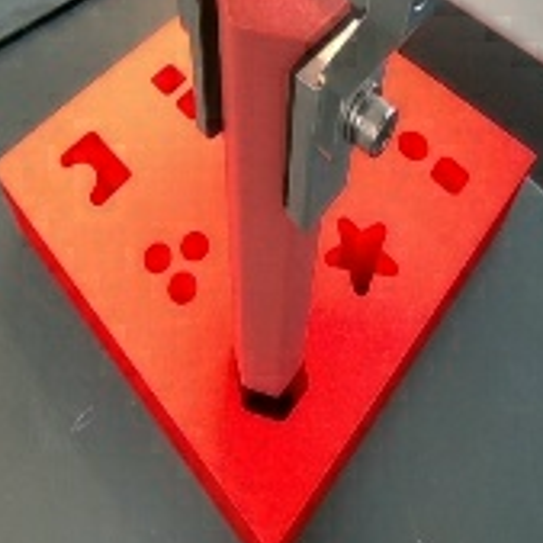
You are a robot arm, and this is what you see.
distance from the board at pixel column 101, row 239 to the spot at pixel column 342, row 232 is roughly 13.1 centimeters
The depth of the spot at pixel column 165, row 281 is 25.8 centimeters.
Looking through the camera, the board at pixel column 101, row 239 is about 26.7 centimeters away.
